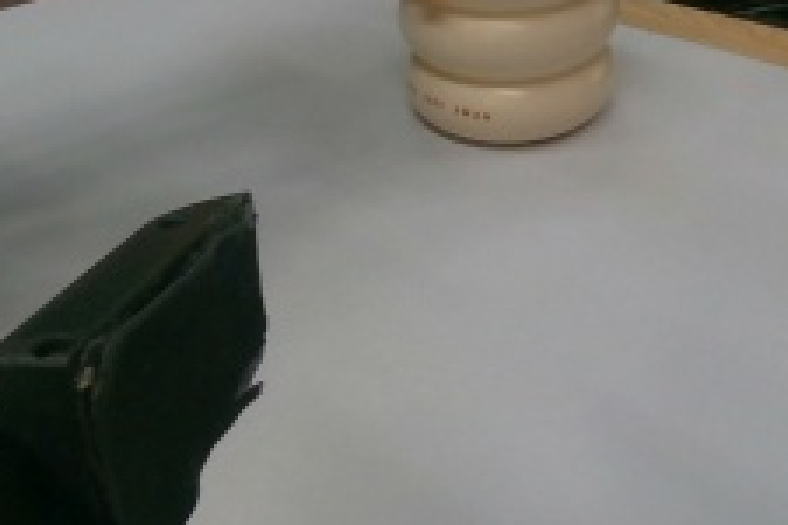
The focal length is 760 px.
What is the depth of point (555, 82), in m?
0.337
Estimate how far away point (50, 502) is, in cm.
6.5
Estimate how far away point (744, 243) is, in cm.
29.0
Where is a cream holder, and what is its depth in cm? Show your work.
Position in the image: (509, 12)
Endpoints: (401, 12), (618, 12)
Apparent size = 618 - 401 = 217 px
Physical size: about 9.6 cm
Distance = focal length * physical size / apparent size = 760 * 9.6 / 217 = 33.6 cm
